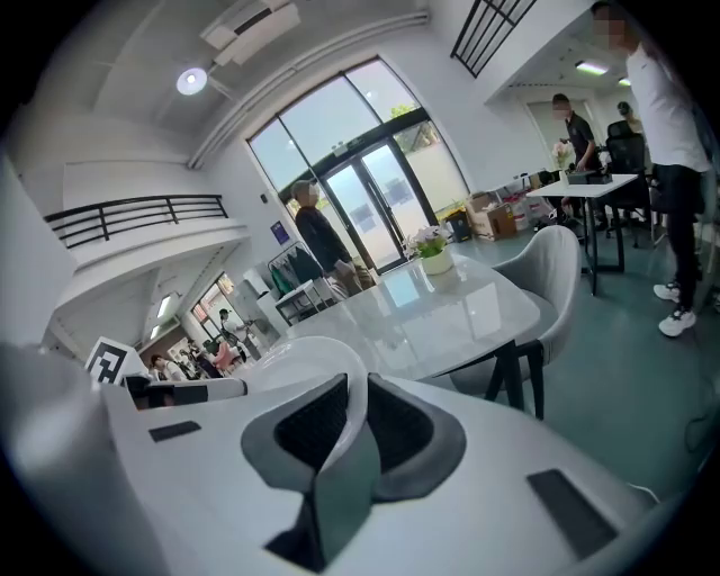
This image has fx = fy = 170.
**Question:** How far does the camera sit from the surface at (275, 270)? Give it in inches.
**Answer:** 128.4 inches.

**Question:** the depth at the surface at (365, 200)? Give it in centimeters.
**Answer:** 313.1 centimeters.

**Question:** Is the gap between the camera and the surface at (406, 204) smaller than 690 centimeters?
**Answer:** Yes.

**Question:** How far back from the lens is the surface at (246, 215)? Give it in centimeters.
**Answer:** 310.6 centimeters.

